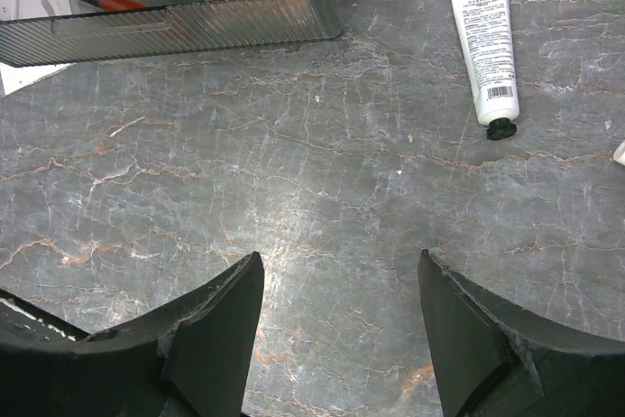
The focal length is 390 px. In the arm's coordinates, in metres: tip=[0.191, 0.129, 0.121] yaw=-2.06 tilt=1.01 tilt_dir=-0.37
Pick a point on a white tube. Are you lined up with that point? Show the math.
White tube: at (499, 90)
Where the gripper would land if lowered vertically: (373, 262)
Error right in the image ≈ 0.080 m
Error up in the image ≈ 0.103 m
Image right, in the arm's axes = (cos(yaw), sin(yaw)) = (cos(-2.06), sin(-2.06)) = (-0.470, -0.883)
Image up, in the arm's axes = (-sin(yaw), cos(yaw)) = (0.883, -0.470)
Move = error right * image right + error up * image up = 0.080 * (-0.470, -0.883) + 0.103 * (0.883, -0.470) = (0.053, -0.119) m
New position = tip + move = (0.191, 0.129) + (0.053, -0.119) = (0.244, 0.010) m
Distance to move = sqrt(0.053^2 + (-0.119)^2) = 0.130 m
Lined up (within 0.02 m)? 0.130 >= 0.02, so no
